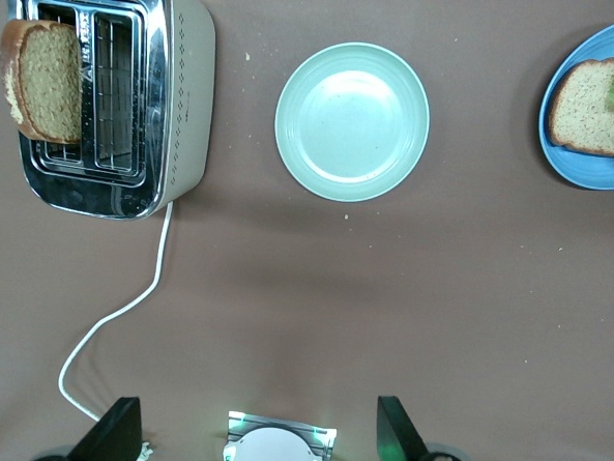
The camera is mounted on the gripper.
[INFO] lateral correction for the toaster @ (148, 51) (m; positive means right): -0.115
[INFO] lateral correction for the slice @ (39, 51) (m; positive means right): -0.204
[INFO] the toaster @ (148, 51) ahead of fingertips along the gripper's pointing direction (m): 0.218
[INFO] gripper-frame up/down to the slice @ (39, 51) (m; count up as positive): 0.221
